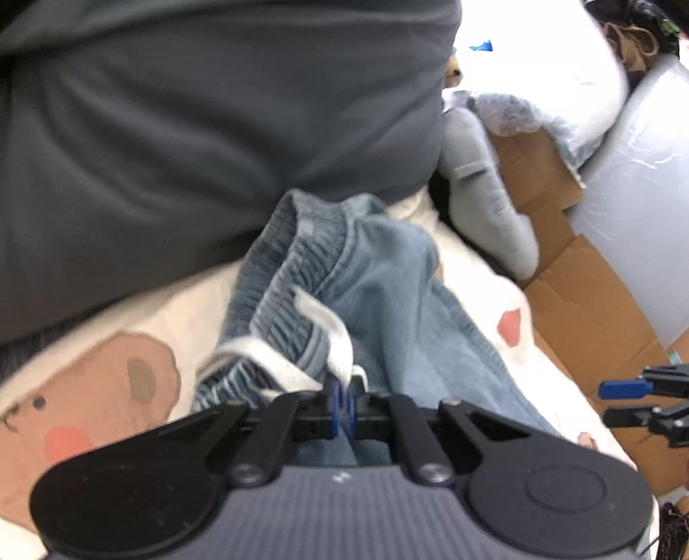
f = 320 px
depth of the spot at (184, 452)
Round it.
The camera is 6cm from the spot at (184, 452).
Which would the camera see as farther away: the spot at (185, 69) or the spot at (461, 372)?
Probably the spot at (461, 372).
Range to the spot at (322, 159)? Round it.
Close to 27cm.
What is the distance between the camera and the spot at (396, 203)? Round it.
I'd say 37cm.
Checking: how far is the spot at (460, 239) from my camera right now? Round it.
Looks like 44cm.
